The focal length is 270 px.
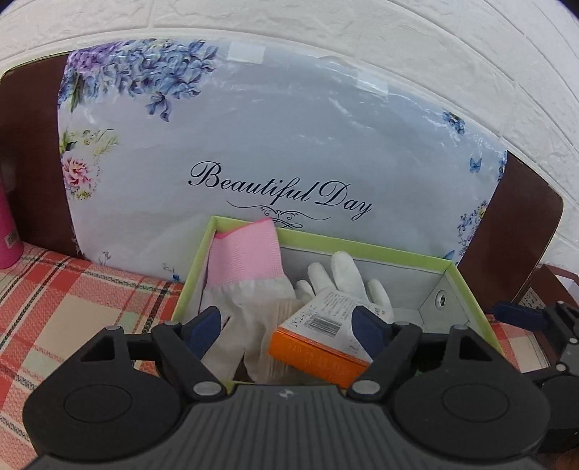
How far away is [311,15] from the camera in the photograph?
0.17 meters

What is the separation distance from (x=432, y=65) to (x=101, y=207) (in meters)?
0.37

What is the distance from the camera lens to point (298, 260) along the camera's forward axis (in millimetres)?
267

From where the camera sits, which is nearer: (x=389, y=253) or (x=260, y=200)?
(x=260, y=200)

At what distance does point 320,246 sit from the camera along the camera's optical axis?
0.26 meters

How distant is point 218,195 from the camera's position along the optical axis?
23.7 cm

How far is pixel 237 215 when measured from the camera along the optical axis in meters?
0.25

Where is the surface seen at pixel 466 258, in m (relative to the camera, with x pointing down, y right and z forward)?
(0.017, 0.233, 0.291)

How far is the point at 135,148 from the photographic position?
8.06 inches

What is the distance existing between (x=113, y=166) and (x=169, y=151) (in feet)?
0.21

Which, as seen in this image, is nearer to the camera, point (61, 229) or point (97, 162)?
point (97, 162)

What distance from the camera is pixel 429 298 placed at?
11.86 inches

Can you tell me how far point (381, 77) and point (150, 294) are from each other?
31.3 cm

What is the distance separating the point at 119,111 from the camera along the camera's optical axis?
183 millimetres

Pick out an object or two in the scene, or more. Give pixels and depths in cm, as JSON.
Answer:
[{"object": "pink-cuffed glove", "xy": [245, 253], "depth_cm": 23.5}, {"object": "lime-green open cardboard box", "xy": [463, 287], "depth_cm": 24.6}, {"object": "white work gloves", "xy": [340, 274], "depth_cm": 24.6}]

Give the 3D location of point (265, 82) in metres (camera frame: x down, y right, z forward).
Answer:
(-0.128, -0.016, 0.184)

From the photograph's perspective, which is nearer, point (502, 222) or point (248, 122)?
point (248, 122)

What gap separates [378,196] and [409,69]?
132 millimetres
